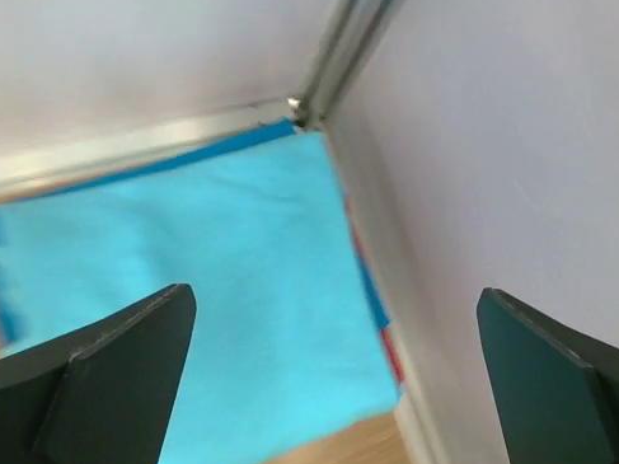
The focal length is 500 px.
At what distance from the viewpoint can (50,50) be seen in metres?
0.312

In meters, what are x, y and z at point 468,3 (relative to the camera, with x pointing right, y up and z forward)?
(0.090, 0.130, 0.276)

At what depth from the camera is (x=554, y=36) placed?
229 millimetres

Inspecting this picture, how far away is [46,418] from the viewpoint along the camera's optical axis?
0.079m

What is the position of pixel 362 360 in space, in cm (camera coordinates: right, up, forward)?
(3.5, -8.5, 32.6)

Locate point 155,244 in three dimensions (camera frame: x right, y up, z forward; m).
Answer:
(-0.097, -0.008, 0.322)

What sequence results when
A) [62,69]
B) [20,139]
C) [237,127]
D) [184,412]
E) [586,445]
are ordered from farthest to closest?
[237,127]
[20,139]
[62,69]
[184,412]
[586,445]

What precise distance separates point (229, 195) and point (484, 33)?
0.616 ft

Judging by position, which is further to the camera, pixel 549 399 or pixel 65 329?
pixel 65 329

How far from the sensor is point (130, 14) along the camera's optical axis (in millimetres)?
306

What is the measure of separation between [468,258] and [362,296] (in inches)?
3.23

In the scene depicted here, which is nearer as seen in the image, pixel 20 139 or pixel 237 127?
pixel 20 139

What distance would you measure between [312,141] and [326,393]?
0.579 ft

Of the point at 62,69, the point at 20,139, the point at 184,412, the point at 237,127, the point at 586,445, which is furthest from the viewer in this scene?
the point at 237,127

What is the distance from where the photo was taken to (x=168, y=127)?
0.447 m

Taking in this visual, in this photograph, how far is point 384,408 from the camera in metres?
0.331

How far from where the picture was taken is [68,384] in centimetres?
8.4

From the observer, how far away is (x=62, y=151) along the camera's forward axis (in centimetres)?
41.9

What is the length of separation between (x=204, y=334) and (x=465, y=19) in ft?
0.801

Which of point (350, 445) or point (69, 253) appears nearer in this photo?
point (69, 253)

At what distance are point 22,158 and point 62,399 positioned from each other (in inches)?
15.15

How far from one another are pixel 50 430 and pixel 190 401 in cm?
23.3

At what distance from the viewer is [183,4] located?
1.027 feet
